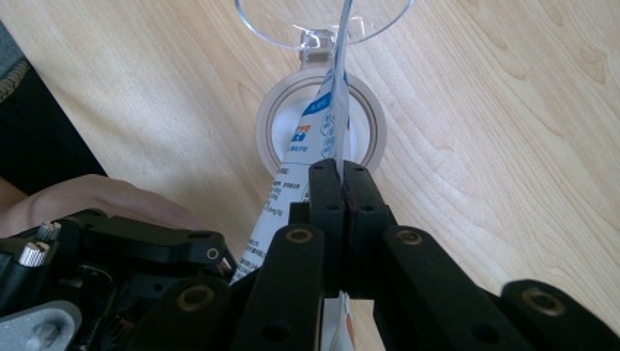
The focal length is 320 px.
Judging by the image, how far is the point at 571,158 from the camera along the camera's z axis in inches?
11.56

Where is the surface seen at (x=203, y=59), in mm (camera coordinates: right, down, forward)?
(-92, -101, 276)

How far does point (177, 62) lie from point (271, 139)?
0.486ft

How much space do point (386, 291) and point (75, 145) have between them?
0.33m

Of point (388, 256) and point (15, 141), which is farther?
point (15, 141)

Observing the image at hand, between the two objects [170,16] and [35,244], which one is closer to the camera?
[35,244]

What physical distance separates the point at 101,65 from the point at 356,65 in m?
0.22

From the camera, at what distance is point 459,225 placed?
289mm

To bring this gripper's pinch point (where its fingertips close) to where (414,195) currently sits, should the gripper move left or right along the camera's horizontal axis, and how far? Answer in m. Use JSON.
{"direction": "right", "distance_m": 0.086}

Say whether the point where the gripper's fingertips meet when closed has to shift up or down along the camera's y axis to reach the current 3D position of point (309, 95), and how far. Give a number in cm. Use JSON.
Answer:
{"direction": "up", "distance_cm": 5.5}

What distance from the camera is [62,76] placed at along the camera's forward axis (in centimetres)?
27.1

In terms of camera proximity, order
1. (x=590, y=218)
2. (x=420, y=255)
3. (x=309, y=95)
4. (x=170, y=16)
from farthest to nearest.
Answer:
(x=590, y=218) → (x=170, y=16) → (x=309, y=95) → (x=420, y=255)

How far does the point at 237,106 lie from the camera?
0.28 meters

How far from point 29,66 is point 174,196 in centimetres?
19.3

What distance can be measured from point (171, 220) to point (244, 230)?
0.09m

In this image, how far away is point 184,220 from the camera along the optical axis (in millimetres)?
198

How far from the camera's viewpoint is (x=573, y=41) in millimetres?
292

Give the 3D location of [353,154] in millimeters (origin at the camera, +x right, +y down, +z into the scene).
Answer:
(27, -13, 195)

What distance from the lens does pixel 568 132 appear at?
293mm

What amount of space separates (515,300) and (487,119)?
0.27 meters

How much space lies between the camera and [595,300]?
0.30 metres

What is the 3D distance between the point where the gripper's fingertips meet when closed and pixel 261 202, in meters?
0.18

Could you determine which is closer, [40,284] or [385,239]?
[385,239]

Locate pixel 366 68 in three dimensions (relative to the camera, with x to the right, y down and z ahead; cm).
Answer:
(5.1, -9.6, 28.3)

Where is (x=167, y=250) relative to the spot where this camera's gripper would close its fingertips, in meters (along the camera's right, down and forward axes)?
(-0.062, 0.022, 0.007)

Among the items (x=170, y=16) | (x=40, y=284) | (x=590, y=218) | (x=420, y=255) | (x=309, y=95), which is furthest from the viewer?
(x=590, y=218)

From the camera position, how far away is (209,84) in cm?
27.7
